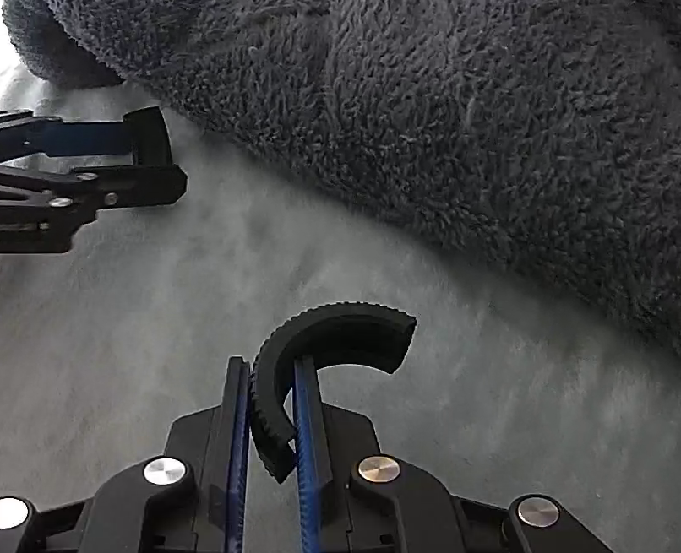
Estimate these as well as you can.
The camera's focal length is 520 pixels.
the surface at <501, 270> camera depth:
18.0 centimetres
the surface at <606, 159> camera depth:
13.0 centimetres
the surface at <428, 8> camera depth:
16.0 centimetres
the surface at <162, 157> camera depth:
24.1 centimetres
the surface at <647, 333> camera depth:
14.6 centimetres
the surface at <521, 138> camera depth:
14.0 centimetres
